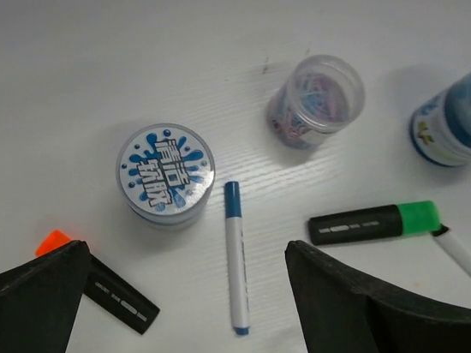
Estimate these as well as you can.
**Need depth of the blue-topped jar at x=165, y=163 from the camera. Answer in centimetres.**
21.3 centimetres.

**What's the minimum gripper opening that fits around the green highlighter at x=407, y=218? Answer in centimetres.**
2.5 centimetres.

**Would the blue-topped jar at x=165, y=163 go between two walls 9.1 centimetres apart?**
Yes.

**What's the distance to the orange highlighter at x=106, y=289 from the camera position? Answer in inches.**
9.9 inches.

